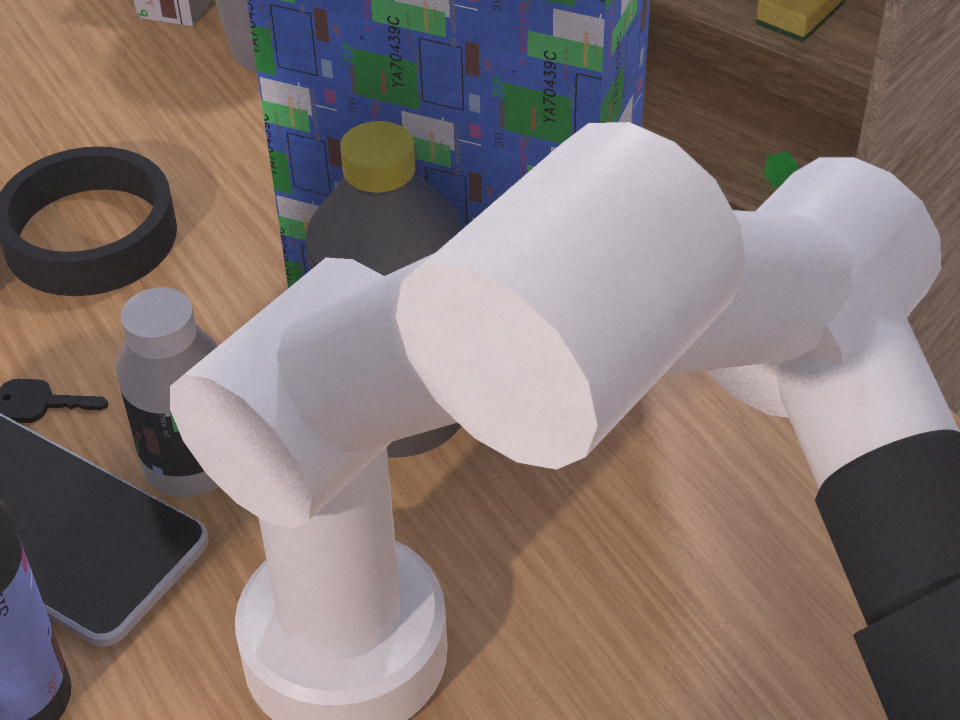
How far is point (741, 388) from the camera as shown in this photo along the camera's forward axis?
22.67 inches

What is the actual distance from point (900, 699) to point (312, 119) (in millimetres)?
367

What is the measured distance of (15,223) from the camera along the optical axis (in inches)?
33.76

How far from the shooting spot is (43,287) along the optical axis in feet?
2.732

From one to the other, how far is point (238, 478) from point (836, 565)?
287 mm

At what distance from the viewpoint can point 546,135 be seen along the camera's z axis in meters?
0.679

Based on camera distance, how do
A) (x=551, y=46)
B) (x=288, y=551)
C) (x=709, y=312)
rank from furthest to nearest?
(x=551, y=46) > (x=288, y=551) > (x=709, y=312)

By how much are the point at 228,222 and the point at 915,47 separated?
624mm

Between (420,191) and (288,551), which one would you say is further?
(420,191)

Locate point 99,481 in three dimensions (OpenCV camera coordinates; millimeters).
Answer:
(-172, 55, 737)

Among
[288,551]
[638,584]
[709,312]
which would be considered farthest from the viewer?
[638,584]

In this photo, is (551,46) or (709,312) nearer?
(709,312)

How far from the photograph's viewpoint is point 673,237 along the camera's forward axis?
415 mm

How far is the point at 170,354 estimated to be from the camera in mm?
685

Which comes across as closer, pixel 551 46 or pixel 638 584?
pixel 551 46

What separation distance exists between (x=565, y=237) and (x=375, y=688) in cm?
28.4

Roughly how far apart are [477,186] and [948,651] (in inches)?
12.18

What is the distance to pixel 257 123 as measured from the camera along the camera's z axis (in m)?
0.928

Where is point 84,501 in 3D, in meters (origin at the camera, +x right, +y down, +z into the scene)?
(-0.177, 0.063, 0.729)

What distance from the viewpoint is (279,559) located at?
1.973 feet

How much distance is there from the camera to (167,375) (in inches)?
27.13

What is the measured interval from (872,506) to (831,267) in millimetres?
78

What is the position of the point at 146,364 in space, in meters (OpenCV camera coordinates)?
(-0.141, 0.002, 0.688)
